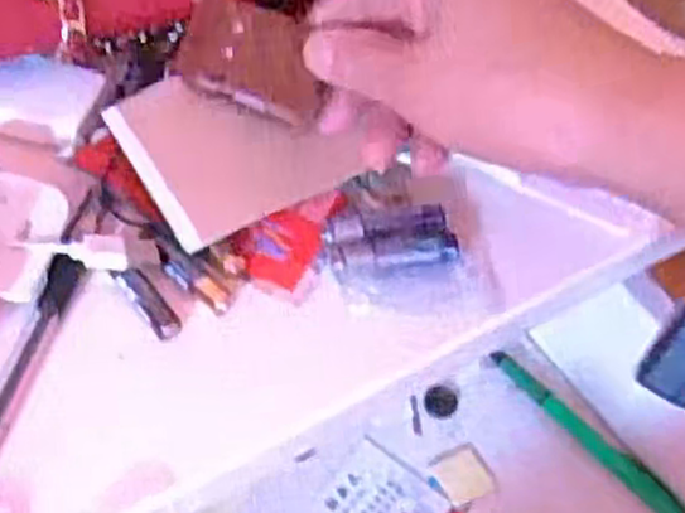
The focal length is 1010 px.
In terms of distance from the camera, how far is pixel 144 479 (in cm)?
31.7

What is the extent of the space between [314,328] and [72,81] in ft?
0.47

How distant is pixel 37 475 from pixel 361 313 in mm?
125

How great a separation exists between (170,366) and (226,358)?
20 millimetres

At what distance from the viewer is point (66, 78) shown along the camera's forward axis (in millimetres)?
403

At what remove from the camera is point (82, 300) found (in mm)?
344

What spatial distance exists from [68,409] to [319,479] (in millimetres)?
199

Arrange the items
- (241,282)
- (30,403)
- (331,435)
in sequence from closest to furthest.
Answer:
(30,403) < (241,282) < (331,435)

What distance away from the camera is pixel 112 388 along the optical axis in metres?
0.33

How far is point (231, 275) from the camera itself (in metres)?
0.37

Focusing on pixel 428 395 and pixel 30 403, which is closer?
pixel 30 403

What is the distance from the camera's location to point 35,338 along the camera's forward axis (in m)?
0.33

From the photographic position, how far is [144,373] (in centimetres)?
33.8

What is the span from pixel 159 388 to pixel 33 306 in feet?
0.17

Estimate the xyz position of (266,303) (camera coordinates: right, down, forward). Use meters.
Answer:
(-0.027, 0.017, 0.361)

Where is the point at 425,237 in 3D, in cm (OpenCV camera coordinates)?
(3.0, -0.6, 37.6)

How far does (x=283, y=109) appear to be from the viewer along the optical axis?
37.8cm

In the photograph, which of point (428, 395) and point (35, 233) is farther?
point (428, 395)

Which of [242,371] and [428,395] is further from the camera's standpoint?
[428,395]

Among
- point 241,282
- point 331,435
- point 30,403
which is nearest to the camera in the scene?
point 30,403

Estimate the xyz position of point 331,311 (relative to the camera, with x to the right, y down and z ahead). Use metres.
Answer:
(-0.004, 0.020, 0.360)

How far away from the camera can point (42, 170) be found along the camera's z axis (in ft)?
1.24

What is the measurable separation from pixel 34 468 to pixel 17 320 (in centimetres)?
5.3
